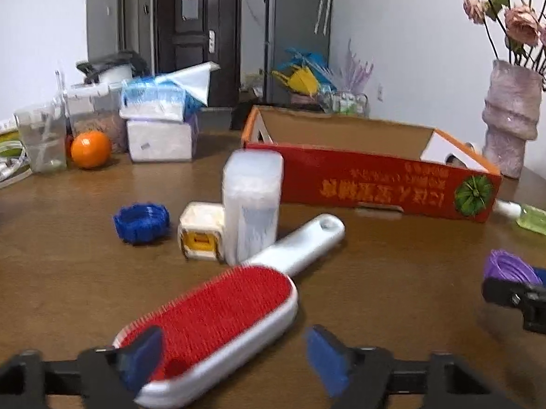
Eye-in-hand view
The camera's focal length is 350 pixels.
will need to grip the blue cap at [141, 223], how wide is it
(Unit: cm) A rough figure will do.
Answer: roughly 5 cm
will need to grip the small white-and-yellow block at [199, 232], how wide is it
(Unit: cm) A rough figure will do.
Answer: roughly 4 cm
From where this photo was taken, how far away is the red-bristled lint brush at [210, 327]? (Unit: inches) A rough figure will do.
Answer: About 8 in.
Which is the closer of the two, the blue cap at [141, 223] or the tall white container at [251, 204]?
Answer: That's the tall white container.
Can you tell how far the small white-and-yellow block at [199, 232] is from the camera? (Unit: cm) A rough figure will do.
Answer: 29 cm from the camera.
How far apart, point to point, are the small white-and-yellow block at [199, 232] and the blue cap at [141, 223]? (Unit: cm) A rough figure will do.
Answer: My estimate is 8 cm.
